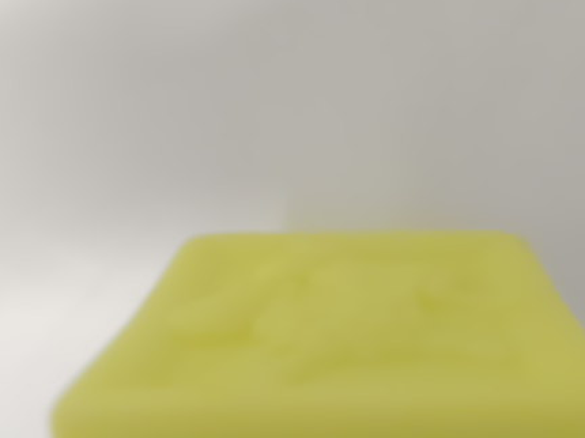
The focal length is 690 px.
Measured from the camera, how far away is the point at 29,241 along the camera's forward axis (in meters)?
0.138

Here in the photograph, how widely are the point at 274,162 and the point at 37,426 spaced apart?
0.076m

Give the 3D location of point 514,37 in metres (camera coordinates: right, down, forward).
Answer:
(0.039, -0.032, 0.120)

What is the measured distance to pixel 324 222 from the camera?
0.433ft

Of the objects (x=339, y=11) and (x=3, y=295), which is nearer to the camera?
(x=339, y=11)

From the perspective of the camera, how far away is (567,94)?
122 mm

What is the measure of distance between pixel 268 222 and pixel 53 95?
0.145 feet

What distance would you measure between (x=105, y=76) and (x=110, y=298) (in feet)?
0.140

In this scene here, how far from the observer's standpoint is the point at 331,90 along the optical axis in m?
0.125

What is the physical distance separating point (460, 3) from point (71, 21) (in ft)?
0.222

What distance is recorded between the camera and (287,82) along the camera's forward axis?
125 mm

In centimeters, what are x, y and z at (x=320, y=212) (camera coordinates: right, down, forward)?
(0.5, -0.1, 13.2)

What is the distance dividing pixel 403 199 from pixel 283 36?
37mm

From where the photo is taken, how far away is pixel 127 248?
137 millimetres

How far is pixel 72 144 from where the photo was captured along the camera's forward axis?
0.432 feet

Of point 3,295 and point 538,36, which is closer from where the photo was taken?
point 538,36

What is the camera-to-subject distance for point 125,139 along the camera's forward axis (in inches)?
5.14

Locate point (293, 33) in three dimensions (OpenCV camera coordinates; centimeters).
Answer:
(0.0, -3.3, 12.3)

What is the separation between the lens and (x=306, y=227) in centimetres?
13.3

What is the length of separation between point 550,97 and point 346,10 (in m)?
0.040
